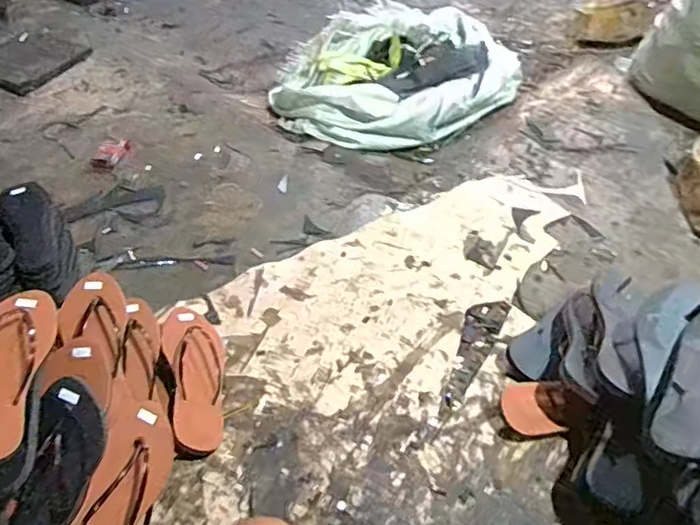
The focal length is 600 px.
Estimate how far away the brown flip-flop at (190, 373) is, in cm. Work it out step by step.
Opposite edges: (183, 306), (204, 457)
Actual size ≈ 23.0 cm
Apparent size = √((204 - 183)² + (457 - 306)²) = 152 px
Depth = focal length × actual size / apparent size = 600 × 23.0 / 152 = 90.8 cm
